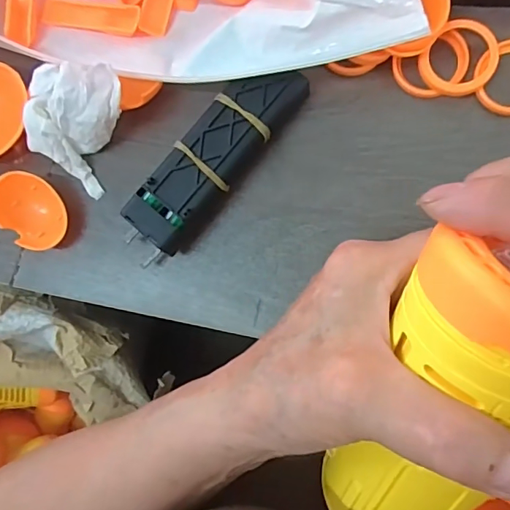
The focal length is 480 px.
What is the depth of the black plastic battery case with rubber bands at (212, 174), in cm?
23.9
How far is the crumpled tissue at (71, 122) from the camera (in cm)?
24.6
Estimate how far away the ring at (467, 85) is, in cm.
22.6
